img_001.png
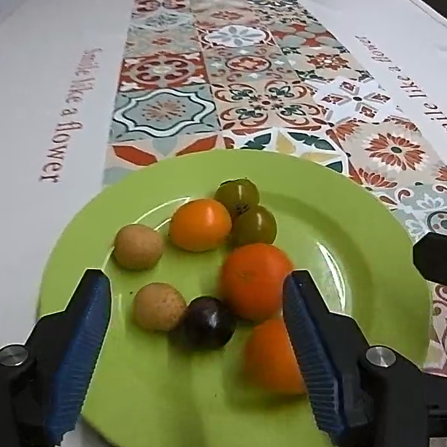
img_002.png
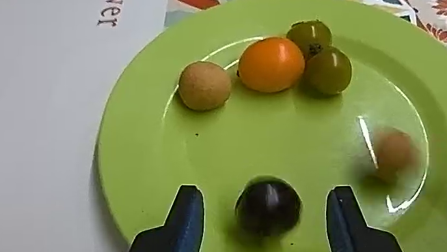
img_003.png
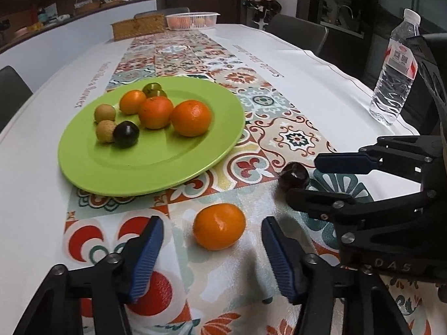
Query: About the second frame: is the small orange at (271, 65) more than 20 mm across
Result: yes
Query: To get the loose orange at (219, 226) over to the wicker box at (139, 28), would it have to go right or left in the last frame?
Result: left
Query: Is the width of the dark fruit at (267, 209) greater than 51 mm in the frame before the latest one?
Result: no
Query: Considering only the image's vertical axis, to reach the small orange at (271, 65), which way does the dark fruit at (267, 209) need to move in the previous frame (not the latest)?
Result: up
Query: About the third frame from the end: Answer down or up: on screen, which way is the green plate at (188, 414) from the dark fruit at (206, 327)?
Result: down
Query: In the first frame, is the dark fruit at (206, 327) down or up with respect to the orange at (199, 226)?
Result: down
